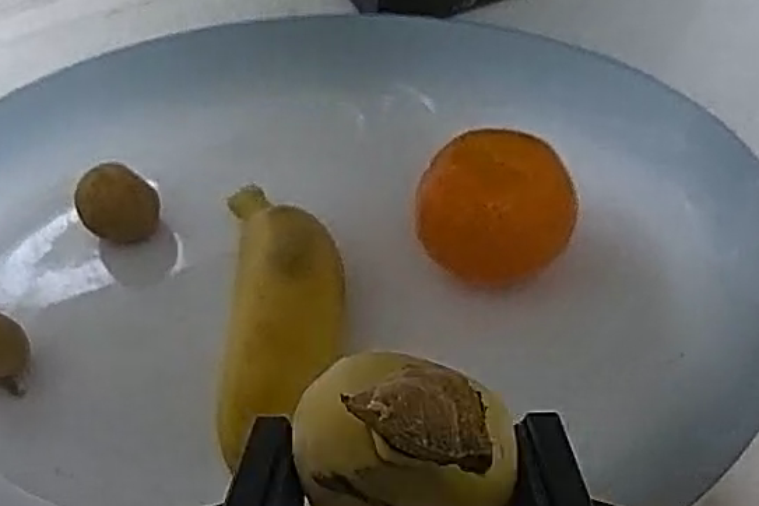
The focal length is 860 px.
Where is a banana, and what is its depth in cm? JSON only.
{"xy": [285, 320], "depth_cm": 22.4}
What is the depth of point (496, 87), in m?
0.30
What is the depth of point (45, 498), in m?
0.21
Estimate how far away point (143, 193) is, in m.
0.27
